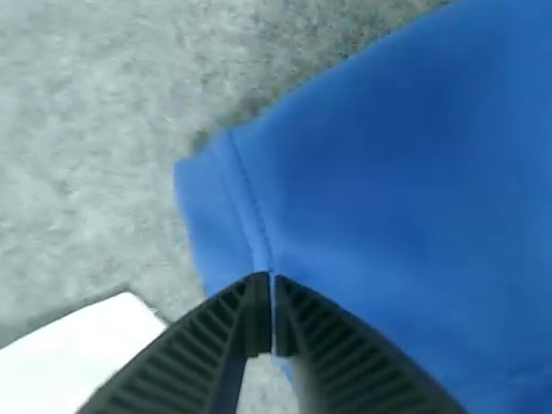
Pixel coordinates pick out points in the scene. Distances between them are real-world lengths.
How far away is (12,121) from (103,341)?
9.4cm

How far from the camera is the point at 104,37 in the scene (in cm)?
20.5

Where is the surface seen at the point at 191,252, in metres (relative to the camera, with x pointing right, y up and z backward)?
(-0.032, -0.017, -0.203)

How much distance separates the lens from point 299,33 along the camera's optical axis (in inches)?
7.61

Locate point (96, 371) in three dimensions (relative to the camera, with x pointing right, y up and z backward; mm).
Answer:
(-66, -61, -200)

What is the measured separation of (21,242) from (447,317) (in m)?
0.165

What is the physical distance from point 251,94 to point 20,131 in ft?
0.306

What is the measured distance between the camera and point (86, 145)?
0.684 ft

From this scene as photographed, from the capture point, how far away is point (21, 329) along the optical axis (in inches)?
8.56

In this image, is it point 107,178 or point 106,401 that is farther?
point 107,178

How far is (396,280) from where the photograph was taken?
175 millimetres

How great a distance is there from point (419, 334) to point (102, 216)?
5.02 inches

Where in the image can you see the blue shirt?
[454, 187]

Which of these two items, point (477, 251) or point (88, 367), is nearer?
point (477, 251)

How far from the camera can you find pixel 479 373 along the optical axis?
173 millimetres

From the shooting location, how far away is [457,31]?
0.559 ft

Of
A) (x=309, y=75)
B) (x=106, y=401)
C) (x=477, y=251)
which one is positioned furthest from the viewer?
(x=309, y=75)

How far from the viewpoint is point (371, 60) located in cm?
17.4
